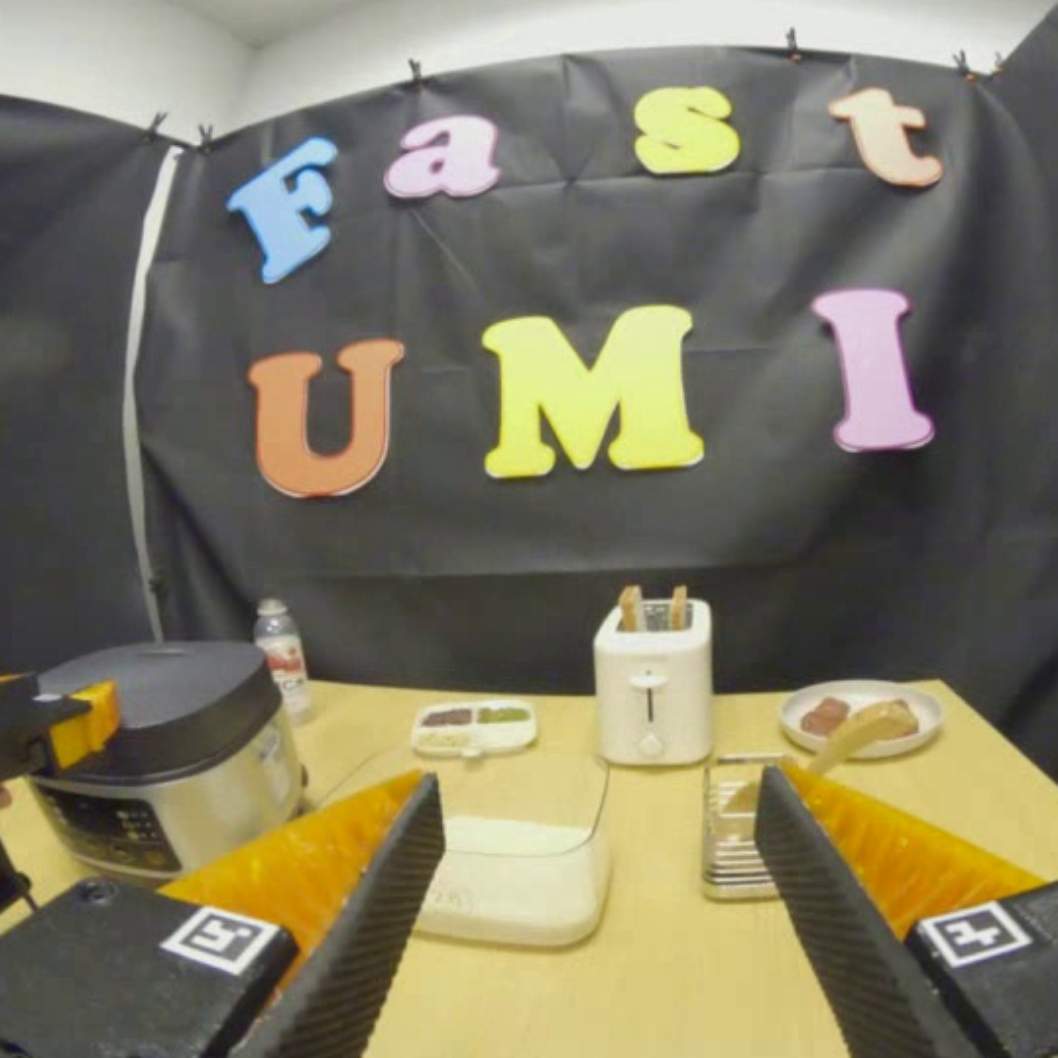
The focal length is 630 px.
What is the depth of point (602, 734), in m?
0.685
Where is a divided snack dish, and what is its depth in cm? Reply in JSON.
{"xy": [470, 726], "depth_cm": 77.4}
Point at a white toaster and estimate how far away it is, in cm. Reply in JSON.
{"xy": [649, 708], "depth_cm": 65.1}
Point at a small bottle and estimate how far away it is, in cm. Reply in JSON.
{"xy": [284, 657], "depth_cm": 78.0}
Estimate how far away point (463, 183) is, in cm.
101.5
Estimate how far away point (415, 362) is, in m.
1.045
